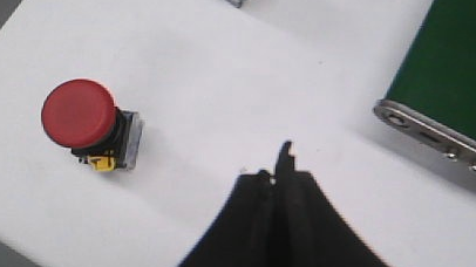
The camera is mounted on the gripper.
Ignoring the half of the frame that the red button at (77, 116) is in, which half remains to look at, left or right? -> Right
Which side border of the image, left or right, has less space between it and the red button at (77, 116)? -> Left
